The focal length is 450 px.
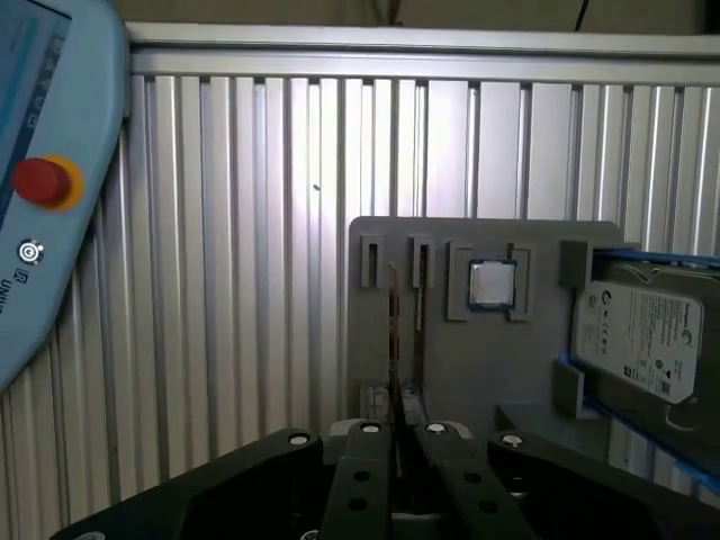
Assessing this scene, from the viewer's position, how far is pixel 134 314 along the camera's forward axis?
0.338 m

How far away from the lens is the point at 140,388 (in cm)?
34.2

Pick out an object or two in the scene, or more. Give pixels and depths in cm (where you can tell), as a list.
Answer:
- grey fixture [529, 372]: 34.4 cm
- small square chip [492, 285]: 32.4 cm
- teach pendant [45, 203]: 29.3 cm
- ram [393, 339]

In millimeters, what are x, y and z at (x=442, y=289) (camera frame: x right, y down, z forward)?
(61, 11, 332)

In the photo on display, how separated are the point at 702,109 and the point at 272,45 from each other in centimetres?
32.7

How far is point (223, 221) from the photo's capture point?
1.090ft

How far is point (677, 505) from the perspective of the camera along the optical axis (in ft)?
0.261

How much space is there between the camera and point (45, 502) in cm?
35.0

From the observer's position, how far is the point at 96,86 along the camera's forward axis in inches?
11.36

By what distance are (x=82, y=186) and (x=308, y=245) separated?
0.514 feet

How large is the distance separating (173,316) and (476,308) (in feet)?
0.752

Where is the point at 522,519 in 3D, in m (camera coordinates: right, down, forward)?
(0.027, 0.040, 0.073)

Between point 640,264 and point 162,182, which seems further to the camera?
point 162,182

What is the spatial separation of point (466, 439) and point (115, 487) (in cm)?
34.8

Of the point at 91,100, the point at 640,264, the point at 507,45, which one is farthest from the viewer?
the point at 507,45

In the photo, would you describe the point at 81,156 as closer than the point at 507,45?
Yes

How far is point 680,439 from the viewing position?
0.760 ft

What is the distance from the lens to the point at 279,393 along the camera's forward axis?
0.347m
